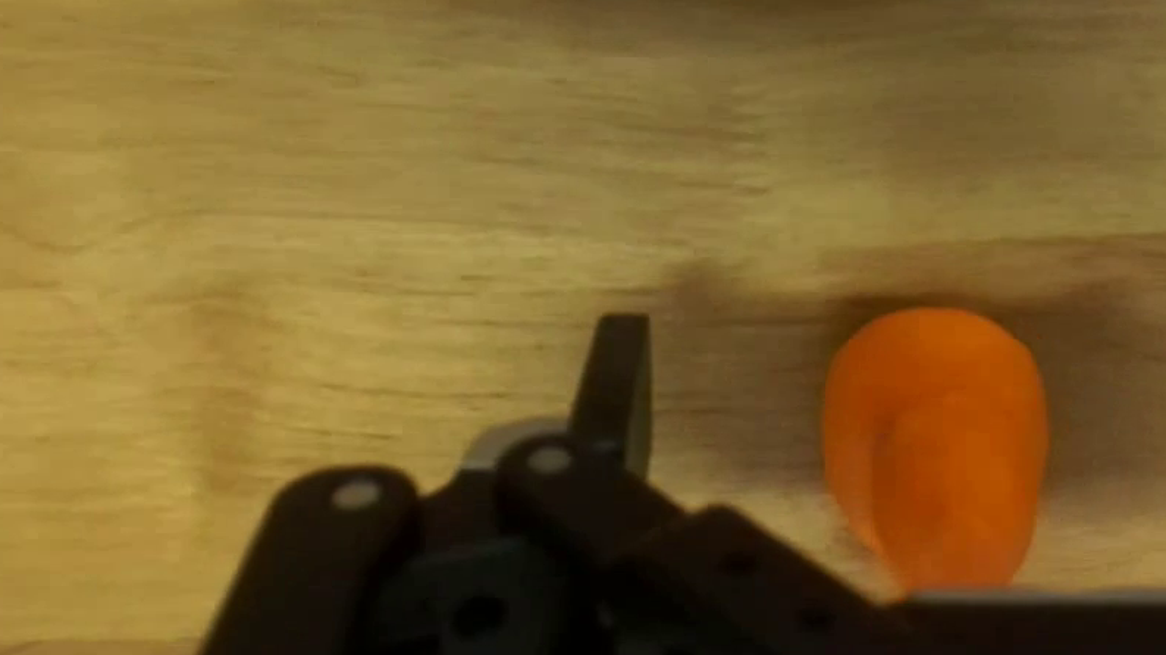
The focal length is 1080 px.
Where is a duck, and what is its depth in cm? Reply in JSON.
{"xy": [942, 467], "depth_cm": 15.0}
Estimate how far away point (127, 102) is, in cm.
19.0
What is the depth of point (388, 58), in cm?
18.4
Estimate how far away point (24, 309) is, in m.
0.20
